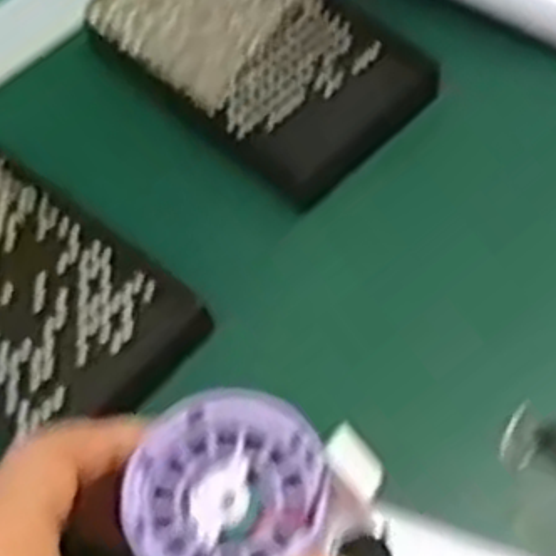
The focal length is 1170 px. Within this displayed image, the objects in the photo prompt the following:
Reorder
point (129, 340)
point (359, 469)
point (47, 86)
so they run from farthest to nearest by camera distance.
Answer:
point (47, 86) > point (129, 340) > point (359, 469)

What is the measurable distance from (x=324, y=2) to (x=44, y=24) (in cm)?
20.0

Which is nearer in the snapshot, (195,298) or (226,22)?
(195,298)

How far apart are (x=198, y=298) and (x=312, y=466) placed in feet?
0.35

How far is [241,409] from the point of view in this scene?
1.249ft

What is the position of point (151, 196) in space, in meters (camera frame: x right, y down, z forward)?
(-0.051, -0.033, 0.474)

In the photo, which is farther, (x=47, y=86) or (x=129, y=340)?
(x=47, y=86)

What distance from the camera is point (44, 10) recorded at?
2.166ft

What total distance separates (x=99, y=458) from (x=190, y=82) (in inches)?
8.07

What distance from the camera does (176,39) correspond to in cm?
51.4

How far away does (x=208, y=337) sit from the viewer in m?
0.45

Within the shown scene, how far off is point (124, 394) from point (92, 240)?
6.8 cm

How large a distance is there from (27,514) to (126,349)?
0.12 m

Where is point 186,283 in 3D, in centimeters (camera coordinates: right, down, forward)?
(-3.5, 0.2, 45.4)

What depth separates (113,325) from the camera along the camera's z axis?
449mm

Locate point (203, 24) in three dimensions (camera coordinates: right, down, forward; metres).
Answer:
(-0.033, -0.114, 0.518)

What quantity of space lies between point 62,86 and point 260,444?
0.20 metres

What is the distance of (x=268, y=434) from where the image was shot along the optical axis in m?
0.38

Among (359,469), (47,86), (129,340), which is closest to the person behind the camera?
(359,469)

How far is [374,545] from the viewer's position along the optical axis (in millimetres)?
367

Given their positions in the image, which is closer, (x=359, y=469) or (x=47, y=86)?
(x=359, y=469)

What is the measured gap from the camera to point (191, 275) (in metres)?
0.46

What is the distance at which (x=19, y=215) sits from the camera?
47.9cm
